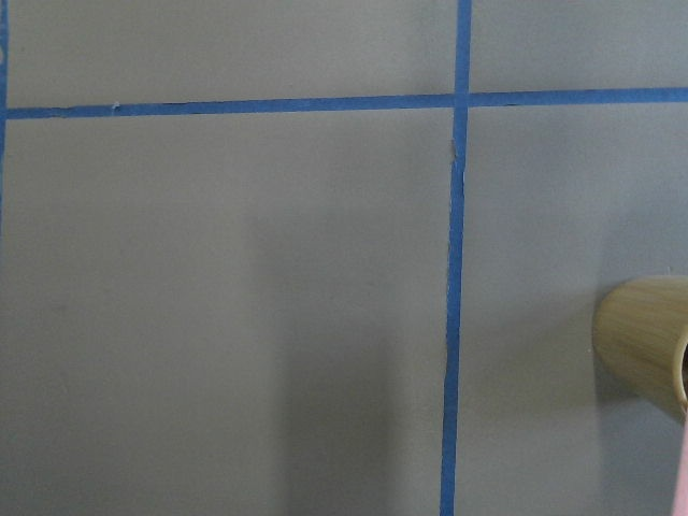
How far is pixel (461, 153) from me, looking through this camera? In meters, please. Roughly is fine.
0.36
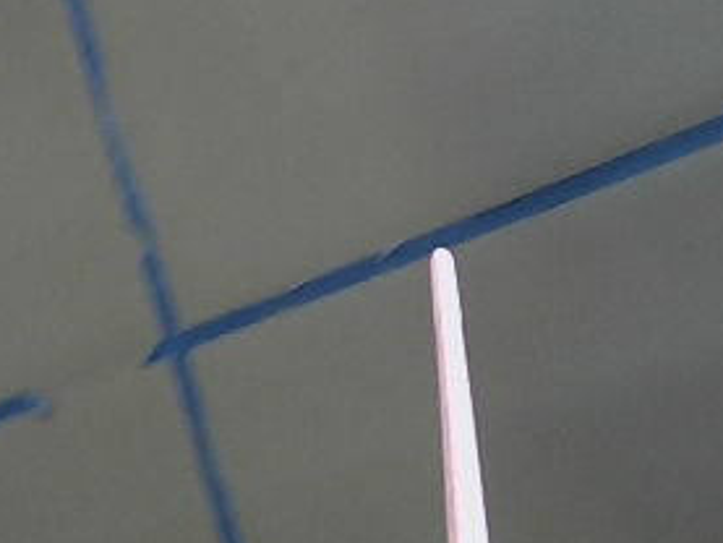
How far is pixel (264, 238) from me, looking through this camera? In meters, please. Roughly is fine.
0.55
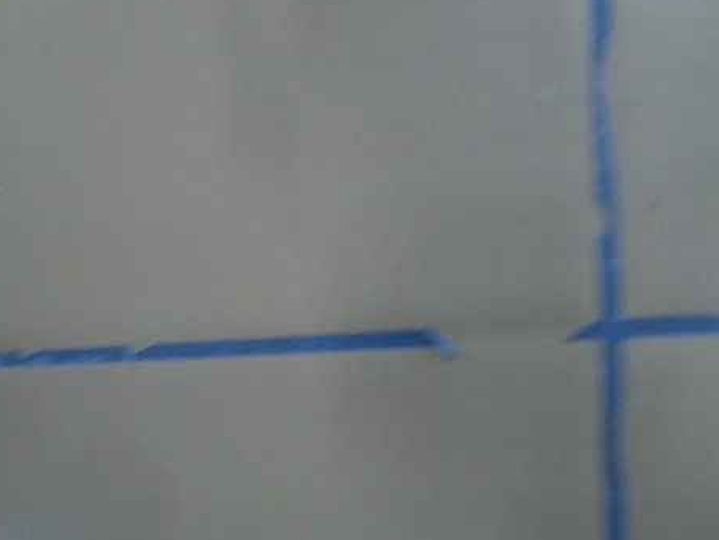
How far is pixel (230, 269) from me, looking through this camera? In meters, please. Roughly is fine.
0.42
